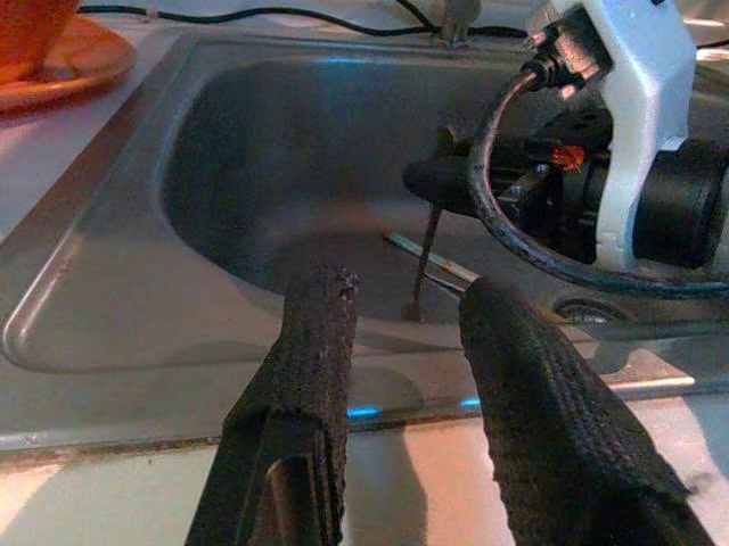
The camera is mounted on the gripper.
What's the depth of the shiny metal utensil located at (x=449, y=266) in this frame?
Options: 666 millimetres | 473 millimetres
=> 473 millimetres
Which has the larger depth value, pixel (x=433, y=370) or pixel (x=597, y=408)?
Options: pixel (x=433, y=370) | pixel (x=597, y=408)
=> pixel (x=433, y=370)
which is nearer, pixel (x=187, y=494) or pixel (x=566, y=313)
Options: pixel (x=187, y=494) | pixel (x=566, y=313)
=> pixel (x=187, y=494)
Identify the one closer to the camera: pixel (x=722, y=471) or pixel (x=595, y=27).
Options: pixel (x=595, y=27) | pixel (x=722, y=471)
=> pixel (x=722, y=471)
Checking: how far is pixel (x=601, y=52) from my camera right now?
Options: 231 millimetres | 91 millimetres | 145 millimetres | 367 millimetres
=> 145 millimetres
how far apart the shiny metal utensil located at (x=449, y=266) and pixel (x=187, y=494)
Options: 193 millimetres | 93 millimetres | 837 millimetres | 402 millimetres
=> 402 millimetres
